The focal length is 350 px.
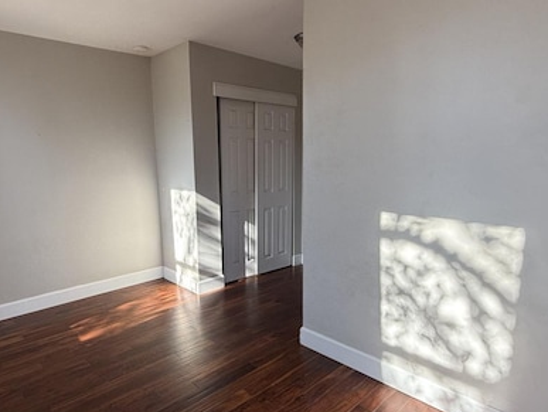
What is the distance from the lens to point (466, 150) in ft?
5.66

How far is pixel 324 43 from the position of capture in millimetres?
2171

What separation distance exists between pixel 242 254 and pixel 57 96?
2335 mm

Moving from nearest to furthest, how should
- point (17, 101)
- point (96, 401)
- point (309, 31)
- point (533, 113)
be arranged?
point (533, 113)
point (96, 401)
point (309, 31)
point (17, 101)

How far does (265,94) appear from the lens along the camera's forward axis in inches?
150

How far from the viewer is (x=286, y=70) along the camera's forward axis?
4045 mm

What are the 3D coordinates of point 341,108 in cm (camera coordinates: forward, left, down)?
(214, -39, -57)

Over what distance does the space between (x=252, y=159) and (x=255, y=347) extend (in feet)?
6.63

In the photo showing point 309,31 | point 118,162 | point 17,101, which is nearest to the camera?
point 309,31

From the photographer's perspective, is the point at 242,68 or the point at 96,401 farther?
the point at 242,68

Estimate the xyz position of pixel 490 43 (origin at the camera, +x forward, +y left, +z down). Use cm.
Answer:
(163, -93, -70)

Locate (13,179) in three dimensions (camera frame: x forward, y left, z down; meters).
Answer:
(2.81, 2.21, -0.22)

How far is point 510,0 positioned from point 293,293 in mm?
2695

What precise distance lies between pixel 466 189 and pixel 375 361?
3.68 feet

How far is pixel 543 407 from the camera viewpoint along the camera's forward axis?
1.62m

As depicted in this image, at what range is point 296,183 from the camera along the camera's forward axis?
4.30 m

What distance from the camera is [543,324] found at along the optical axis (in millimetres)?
1589

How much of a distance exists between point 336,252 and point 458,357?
0.83m

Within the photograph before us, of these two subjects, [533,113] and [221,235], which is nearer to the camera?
[533,113]

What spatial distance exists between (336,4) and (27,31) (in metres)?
2.45

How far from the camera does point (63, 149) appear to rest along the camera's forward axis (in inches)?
120

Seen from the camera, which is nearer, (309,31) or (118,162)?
(309,31)

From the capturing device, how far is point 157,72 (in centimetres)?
353
